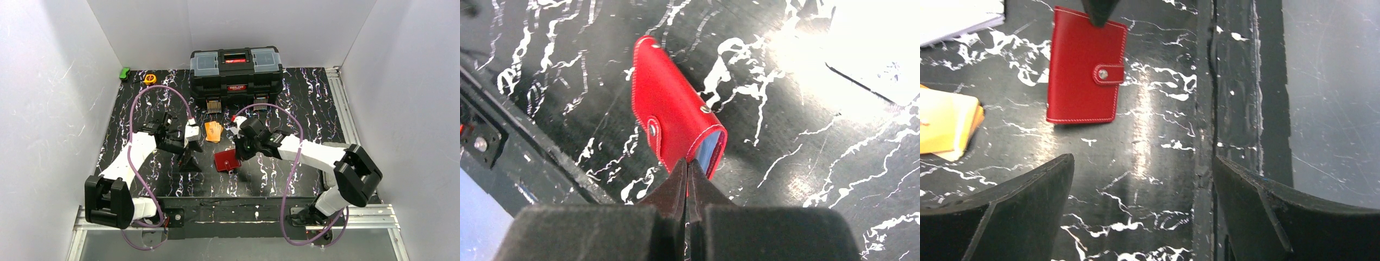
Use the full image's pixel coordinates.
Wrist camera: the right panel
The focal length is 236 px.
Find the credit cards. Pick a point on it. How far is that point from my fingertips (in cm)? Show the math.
Where the fingertips would meet: at (1141, 160), depth: about 14.9 cm
Credit cards: at (947, 122), depth: about 22.6 cm
Forward = object depth - fingertip depth = 22.6 - 14.9 = 7.7 cm
Right of the fingertips: about -19.2 cm
Down from the fingertips: about -2.8 cm
Distance = sqrt(forward^2 + right^2 + down^2) = sqrt(7.7^2 + (-19.2)^2 + (-2.8)^2) = 20.9 cm
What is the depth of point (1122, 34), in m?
0.236
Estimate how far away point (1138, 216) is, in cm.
26.8
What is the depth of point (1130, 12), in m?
0.309
